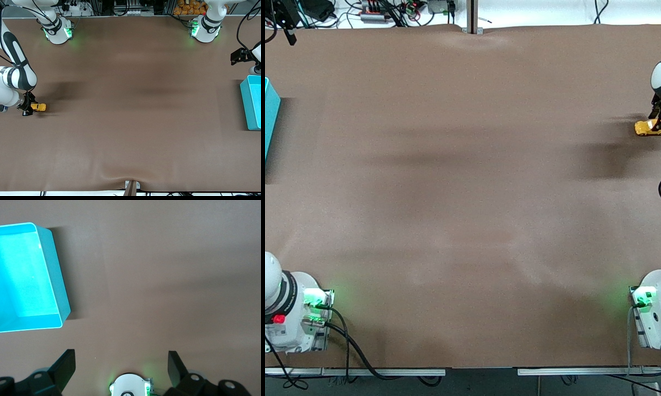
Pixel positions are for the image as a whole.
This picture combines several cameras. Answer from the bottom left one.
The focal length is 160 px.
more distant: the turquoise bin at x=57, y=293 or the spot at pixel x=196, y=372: the spot at pixel x=196, y=372
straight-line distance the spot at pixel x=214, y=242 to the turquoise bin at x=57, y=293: 0.542 metres
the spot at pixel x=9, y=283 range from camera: 0.580 metres
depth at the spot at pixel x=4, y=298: 0.574 metres
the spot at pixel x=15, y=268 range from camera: 0.561 metres
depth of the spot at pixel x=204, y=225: 0.499 metres
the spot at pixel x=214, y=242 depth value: 0.516 metres
